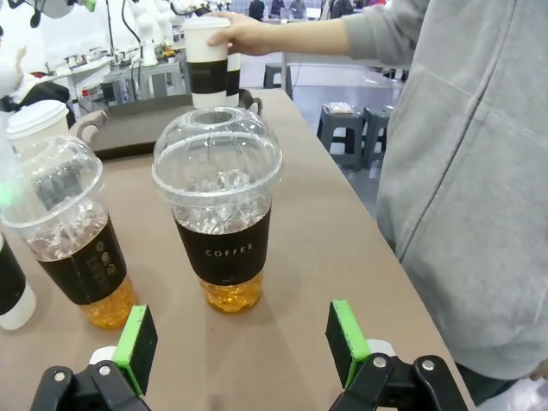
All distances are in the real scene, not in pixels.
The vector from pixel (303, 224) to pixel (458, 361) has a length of 0.26 metres.
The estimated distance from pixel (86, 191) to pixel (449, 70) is 0.34 metres.
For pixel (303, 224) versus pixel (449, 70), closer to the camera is pixel (449, 70).
